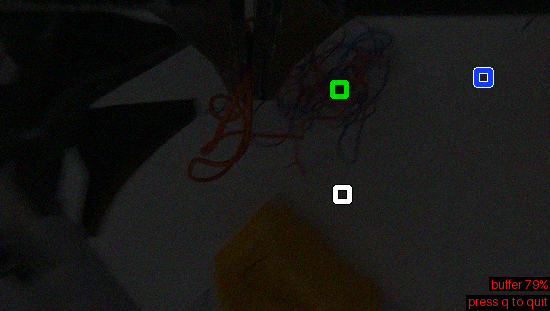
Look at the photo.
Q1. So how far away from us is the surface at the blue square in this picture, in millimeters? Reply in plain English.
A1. The camera is 362mm from the surface at the blue square.

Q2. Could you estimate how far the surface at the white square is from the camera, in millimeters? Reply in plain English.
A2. Roughly 463mm from the viewpoint.

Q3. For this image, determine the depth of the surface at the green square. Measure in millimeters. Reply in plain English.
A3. Its depth is about 416mm.

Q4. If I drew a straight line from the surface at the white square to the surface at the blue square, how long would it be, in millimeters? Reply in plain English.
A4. Estimated: 176mm.

